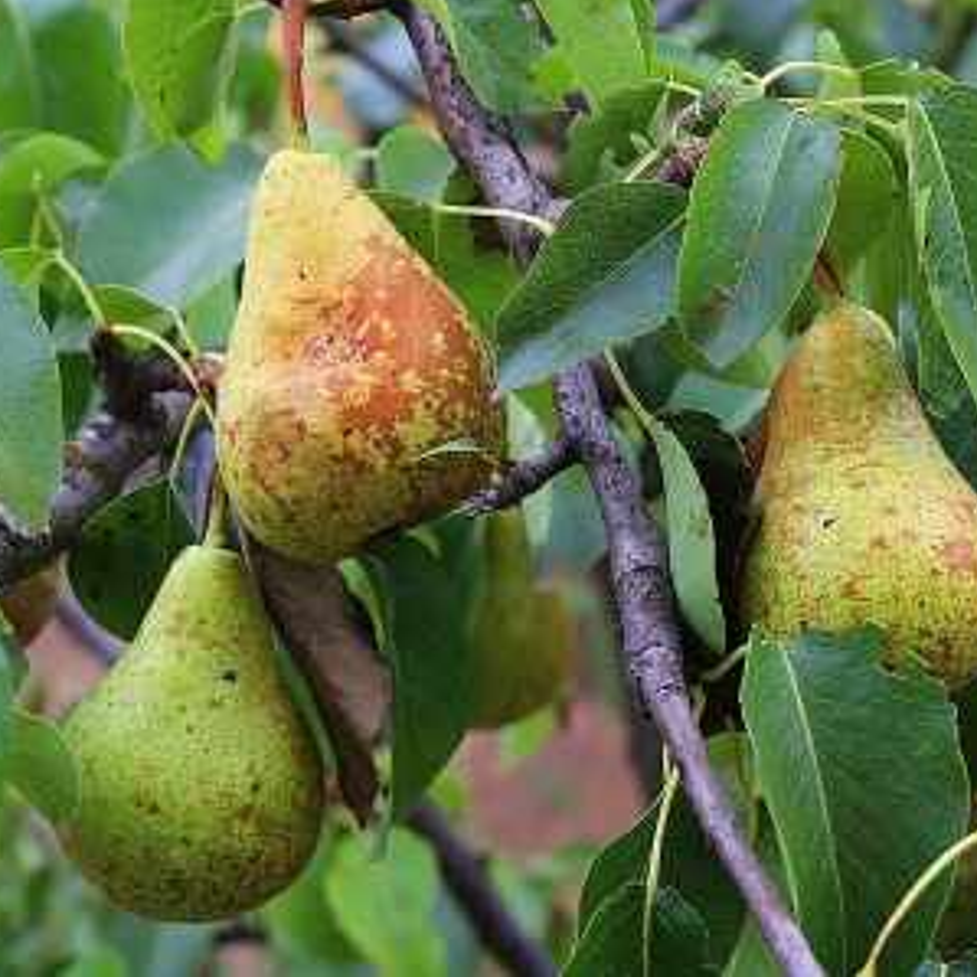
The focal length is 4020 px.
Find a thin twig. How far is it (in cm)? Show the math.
Location: (524, 478)
Opposite edges: (468, 511), (573, 446)
Size in pixels = sqrt((573 - 468)**2 + (511 - 446)**2) = 123 px
Actual size ~ 2.8 cm
Distance = focal length * actual size / size in pixels = 4020 * 2.8 / 123 = 91.5 cm
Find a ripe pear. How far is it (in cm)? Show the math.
Location: (344, 374)
Opposite edges: (318, 155), (367, 537)
Size in pixels = sqrt((367 - 318)**2 + (537 - 155)**2) = 385 px
Actual size ~ 8.5 cm
Distance = focal length * actual size / size in pixels = 4020 * 8.5 / 385 = 88.8 cm
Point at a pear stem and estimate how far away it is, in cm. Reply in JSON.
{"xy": [295, 63], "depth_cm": 92.3}
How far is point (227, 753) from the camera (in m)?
0.914
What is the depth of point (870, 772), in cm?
83.7
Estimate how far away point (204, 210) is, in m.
1.078
